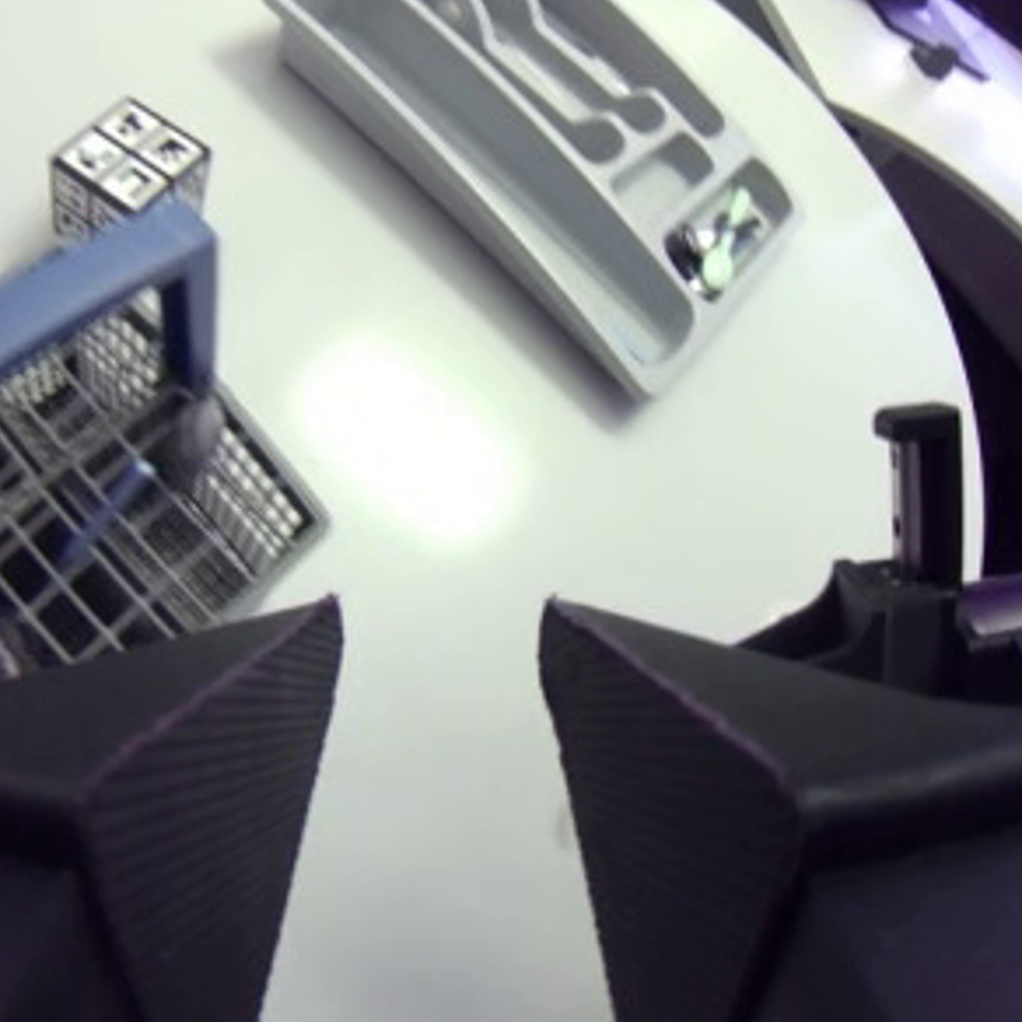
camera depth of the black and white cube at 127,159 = 35.5 centimetres
